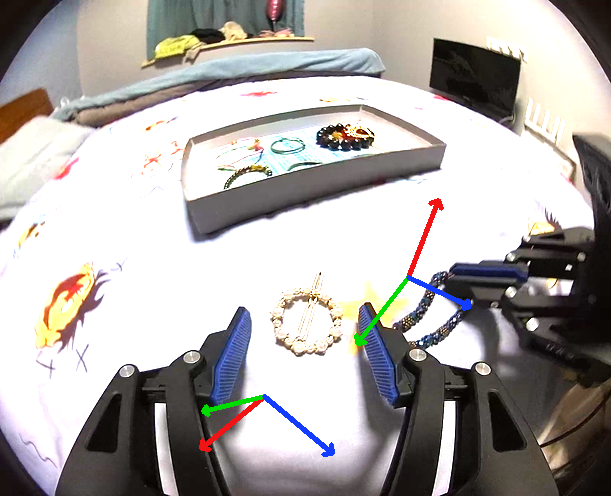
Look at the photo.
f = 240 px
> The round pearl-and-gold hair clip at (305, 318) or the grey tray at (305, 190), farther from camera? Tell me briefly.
The grey tray, by depth.
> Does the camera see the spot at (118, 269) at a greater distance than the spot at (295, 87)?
No
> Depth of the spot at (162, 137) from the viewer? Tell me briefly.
Maybe 15.2 inches.
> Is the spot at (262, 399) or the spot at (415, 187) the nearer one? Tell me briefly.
The spot at (262, 399) is closer.
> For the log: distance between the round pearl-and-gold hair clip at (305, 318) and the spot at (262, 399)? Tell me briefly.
I get 2.0 inches.
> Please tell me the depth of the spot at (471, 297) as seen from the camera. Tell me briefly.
The depth is 4.9 inches.
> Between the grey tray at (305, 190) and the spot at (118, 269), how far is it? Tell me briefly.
I'd say 7.1 inches.
